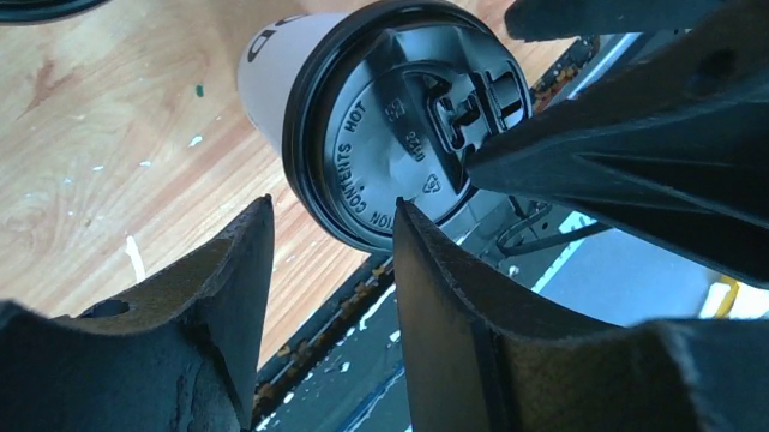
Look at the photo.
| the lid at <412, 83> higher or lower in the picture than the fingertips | higher |
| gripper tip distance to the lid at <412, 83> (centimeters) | 4.6 |
